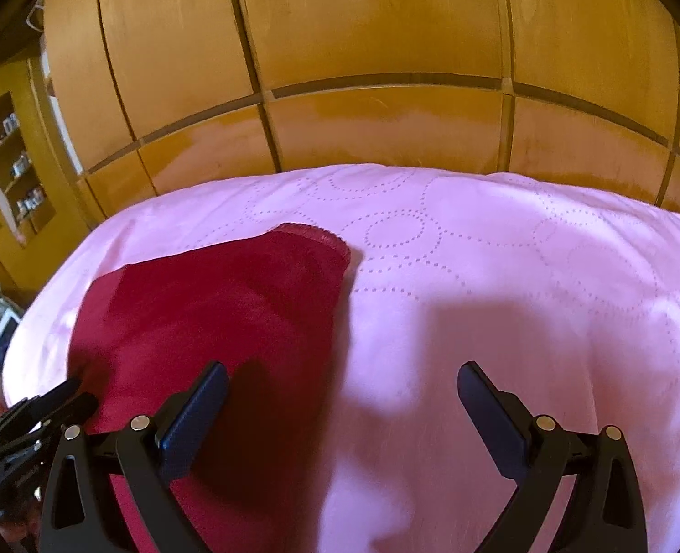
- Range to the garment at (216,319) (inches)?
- Depth: 6.0 inches.
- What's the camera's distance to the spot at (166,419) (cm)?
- Around 6.6 centimeters.
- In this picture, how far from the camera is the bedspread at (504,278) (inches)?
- Roughly 7.6 inches.
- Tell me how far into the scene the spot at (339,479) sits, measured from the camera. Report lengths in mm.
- Maybe 118 millimeters.
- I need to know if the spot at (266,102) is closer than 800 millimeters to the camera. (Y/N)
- Y
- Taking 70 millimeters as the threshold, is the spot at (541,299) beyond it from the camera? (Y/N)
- Y
